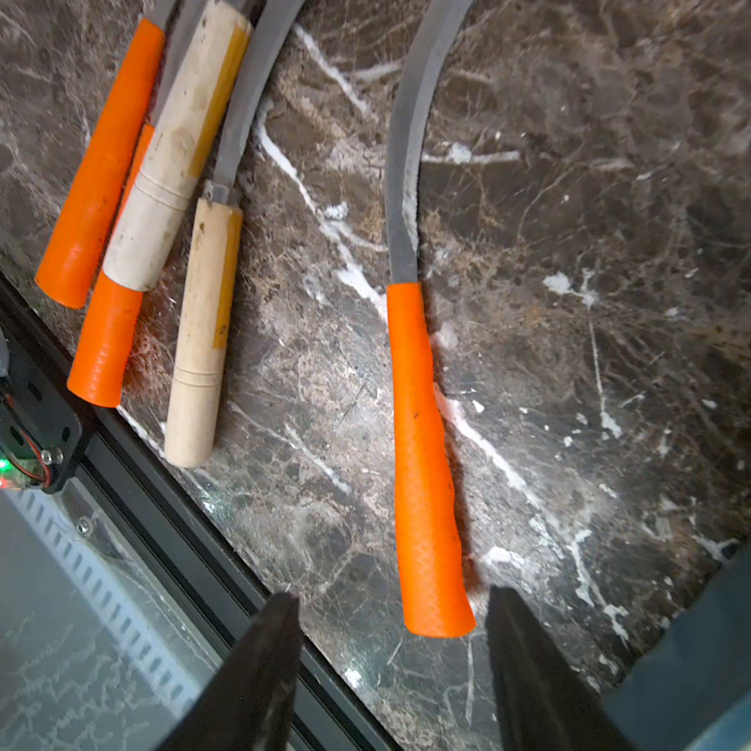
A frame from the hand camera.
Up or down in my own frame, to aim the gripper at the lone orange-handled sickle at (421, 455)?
It's down.
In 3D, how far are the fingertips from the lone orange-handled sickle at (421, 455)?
That's about 89 mm.
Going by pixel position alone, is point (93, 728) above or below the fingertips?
In the photo, point (93, 728) is below the fingertips.
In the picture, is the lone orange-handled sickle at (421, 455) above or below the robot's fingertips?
The lone orange-handled sickle at (421, 455) appears above the robot's fingertips in the picture.
